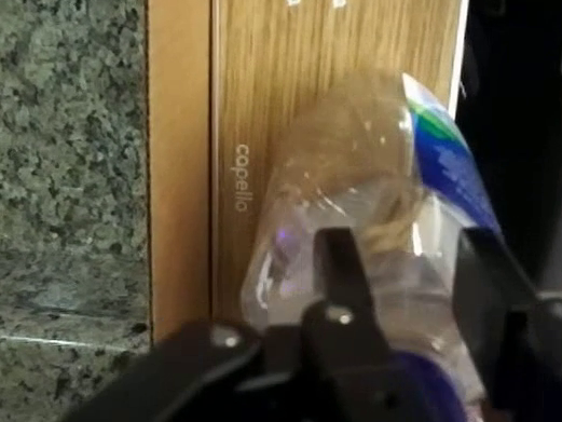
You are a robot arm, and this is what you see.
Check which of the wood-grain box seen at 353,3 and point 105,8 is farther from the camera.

point 105,8

